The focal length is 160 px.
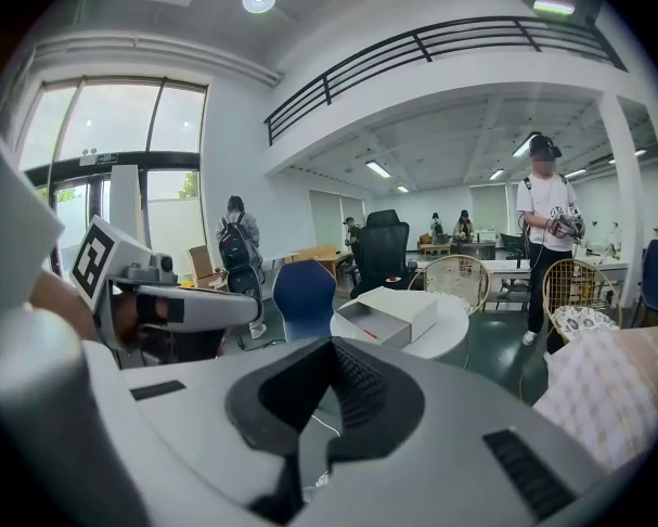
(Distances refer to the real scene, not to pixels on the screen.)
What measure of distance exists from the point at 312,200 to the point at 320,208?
33.0cm

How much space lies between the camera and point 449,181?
4.262 metres

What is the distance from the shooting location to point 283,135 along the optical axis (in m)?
2.611

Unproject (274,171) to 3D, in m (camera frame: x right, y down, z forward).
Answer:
(-1.067, -1.779, 2.858)

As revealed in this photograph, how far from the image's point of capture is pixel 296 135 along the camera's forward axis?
217.3 cm

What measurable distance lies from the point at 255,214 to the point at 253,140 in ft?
5.075

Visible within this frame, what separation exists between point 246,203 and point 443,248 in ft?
19.280

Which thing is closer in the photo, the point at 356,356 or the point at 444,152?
the point at 356,356

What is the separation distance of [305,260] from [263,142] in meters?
3.206

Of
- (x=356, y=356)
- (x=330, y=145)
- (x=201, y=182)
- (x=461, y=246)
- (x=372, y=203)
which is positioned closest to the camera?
(x=356, y=356)

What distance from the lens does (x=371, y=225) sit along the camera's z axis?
1671mm

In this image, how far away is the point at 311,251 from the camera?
3766 millimetres

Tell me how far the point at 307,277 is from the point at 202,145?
3.065m

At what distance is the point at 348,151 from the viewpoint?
2.874m

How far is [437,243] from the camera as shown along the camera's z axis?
510.4 centimetres

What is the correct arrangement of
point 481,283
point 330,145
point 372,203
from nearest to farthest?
point 481,283
point 330,145
point 372,203

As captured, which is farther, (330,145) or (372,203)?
(372,203)

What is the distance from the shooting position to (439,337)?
1.262 ft

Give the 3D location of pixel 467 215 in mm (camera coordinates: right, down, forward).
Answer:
(3164, -1091, 2950)

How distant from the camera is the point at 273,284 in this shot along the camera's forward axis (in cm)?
105.8

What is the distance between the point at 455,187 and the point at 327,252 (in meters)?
4.748

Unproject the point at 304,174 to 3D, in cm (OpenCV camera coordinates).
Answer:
(-62.5, -219.5, 369.2)

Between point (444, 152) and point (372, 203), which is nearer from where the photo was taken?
point (444, 152)
